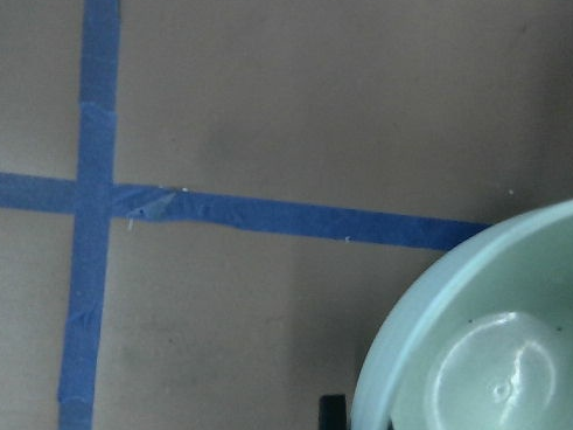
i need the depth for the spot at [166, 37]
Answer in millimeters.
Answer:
159 mm.
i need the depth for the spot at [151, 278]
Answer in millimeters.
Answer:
167 mm.
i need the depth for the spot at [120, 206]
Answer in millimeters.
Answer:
163 mm.
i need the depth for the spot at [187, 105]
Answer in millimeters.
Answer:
162 mm.
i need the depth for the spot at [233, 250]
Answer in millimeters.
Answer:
168 mm.
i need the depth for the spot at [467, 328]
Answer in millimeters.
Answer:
171 mm.
